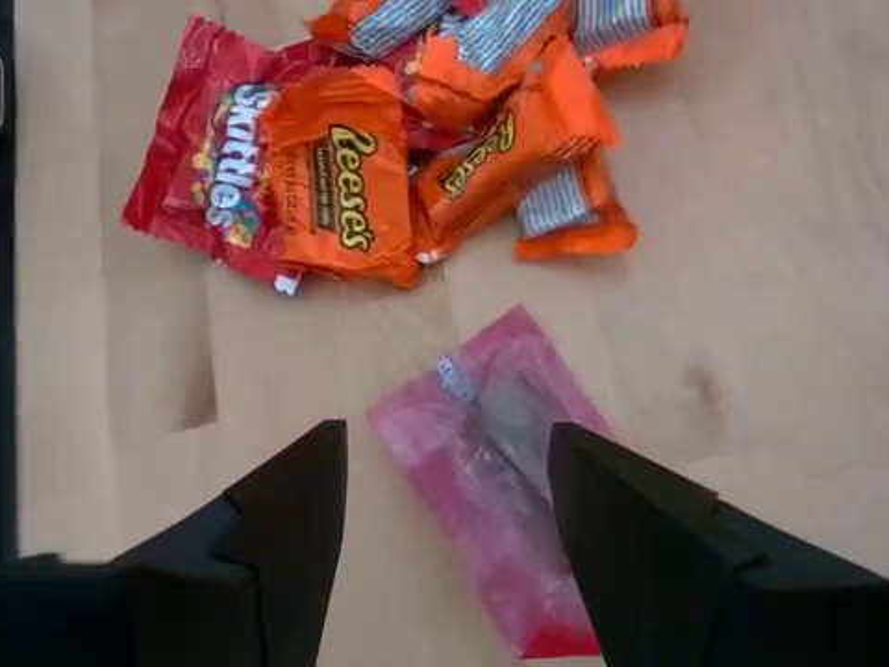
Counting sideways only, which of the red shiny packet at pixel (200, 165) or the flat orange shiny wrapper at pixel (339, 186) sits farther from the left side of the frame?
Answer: the flat orange shiny wrapper
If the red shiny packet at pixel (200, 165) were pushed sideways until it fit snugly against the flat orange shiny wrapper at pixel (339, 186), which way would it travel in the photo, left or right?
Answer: right
